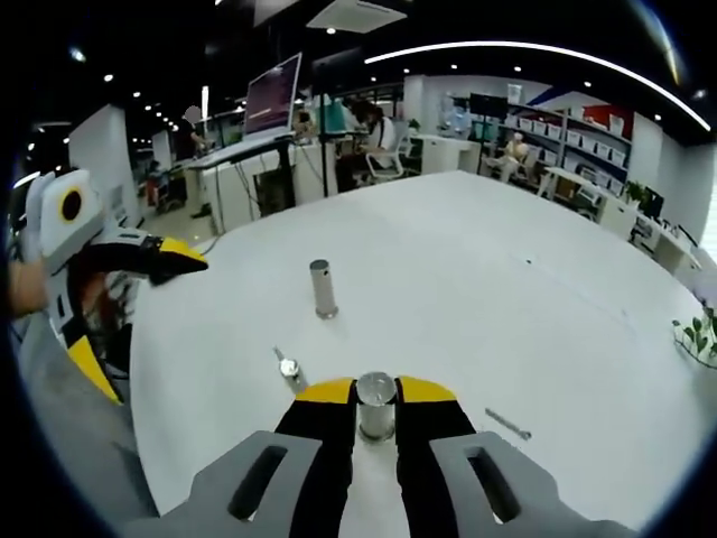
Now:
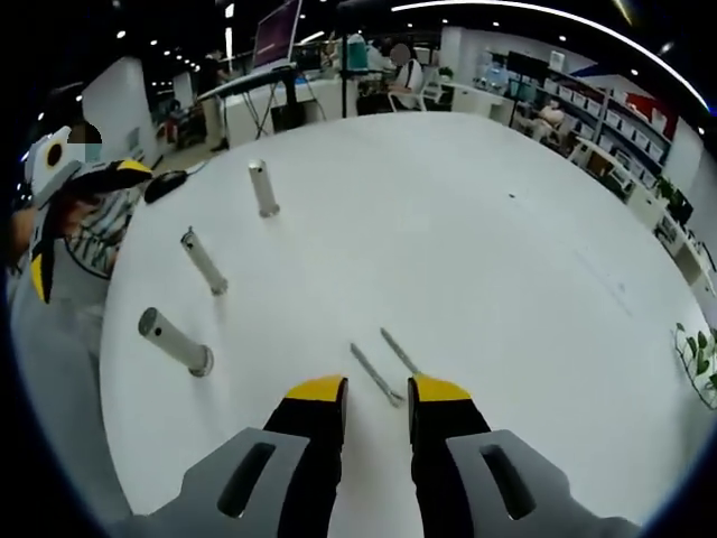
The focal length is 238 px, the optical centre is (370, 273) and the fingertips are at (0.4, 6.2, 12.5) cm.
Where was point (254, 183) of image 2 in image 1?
[315, 284]
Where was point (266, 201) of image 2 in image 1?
[326, 303]
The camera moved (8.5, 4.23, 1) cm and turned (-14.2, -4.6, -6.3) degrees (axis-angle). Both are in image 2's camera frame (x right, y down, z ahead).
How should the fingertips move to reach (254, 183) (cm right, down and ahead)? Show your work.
In image 1: (315, 284)
Lens distortion: too large to triangulate
Depth ~ 21.6 cm
Right of the camera ~ -12.2 cm
Down from the camera ~ -9.5 cm
Offset = (right, down, depth) - fingertips = (-12.2, -9.5, 21.6) - (0.4, 6.2, 12.5) = (-12.6, -15.7, 9.1) cm
Is that point where the fingertips would close? no
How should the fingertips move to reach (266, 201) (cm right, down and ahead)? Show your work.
In image 1: (326, 303)
Lens distortion: too large to triangulate
Depth ~ 23.3 cm
Right of the camera ~ -11.4 cm
Down from the camera ~ -7.9 cm
Offset = (right, down, depth) - fingertips = (-11.4, -7.9, 23.3) - (0.4, 6.2, 12.5) = (-11.8, -14.1, 10.8) cm
Is that point where the fingertips would close? no
